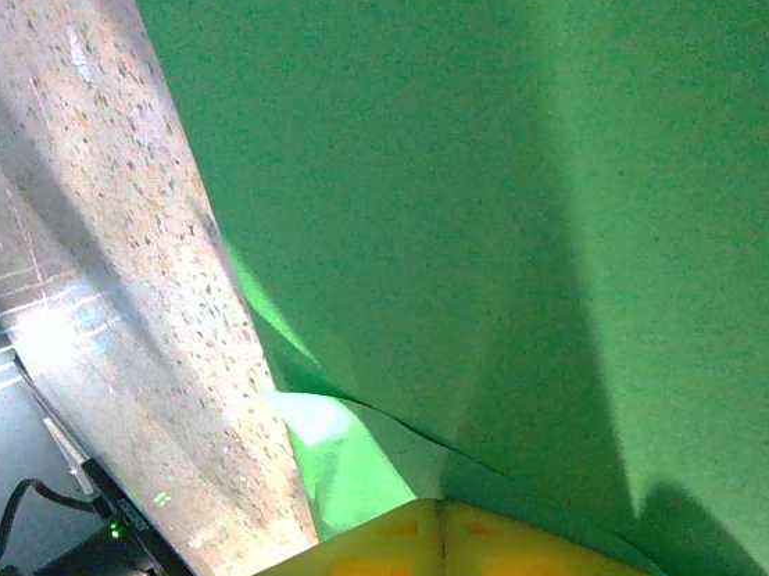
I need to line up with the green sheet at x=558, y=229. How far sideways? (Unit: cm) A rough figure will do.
right 1 centimetre
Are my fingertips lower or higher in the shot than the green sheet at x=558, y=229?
lower
